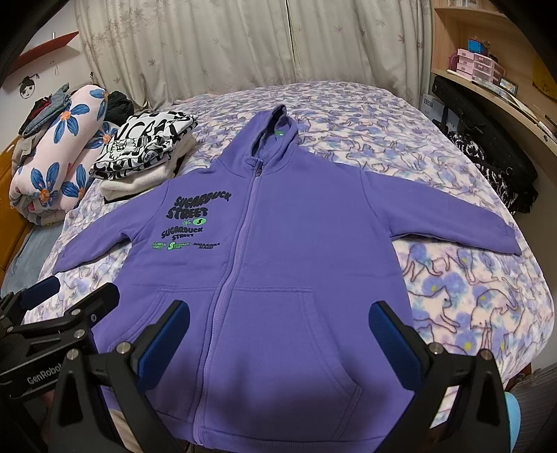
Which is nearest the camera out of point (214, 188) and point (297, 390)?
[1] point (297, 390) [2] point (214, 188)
1
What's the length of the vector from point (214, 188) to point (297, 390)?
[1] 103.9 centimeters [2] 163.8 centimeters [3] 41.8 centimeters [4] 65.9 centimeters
3
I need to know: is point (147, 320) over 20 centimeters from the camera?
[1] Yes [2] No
1
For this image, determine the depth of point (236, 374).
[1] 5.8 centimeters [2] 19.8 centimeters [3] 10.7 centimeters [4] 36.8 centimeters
2
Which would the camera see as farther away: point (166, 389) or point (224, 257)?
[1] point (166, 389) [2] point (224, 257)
2
